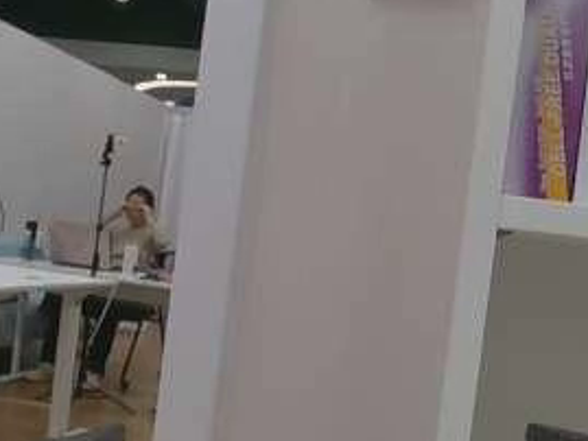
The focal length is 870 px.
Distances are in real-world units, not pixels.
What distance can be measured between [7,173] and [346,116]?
16.999ft

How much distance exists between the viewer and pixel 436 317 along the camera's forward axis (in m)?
0.713

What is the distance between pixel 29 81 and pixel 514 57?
5672 millimetres

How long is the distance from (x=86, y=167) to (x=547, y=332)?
601.9 cm

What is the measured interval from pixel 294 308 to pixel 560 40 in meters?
0.328

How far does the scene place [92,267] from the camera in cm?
424.5

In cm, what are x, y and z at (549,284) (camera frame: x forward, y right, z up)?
(68.9, 20.4, -5.2)

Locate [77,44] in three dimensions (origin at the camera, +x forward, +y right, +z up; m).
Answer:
(6.464, -1.632, 1.323)

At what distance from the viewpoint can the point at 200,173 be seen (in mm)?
761

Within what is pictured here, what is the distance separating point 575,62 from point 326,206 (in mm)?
271

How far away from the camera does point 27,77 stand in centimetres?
572.1

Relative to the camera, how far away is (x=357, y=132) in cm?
73.3

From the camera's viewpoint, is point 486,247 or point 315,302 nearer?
point 486,247

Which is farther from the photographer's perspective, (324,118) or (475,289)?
(324,118)

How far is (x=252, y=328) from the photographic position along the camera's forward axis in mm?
747

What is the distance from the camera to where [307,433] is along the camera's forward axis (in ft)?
2.411

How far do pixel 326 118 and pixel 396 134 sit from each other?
0.061 metres

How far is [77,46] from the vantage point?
21.079 feet

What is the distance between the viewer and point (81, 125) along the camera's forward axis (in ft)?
20.774

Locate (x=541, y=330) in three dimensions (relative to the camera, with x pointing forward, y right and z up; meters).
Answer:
(0.690, 0.197, -0.089)

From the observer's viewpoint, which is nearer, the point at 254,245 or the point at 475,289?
the point at 475,289
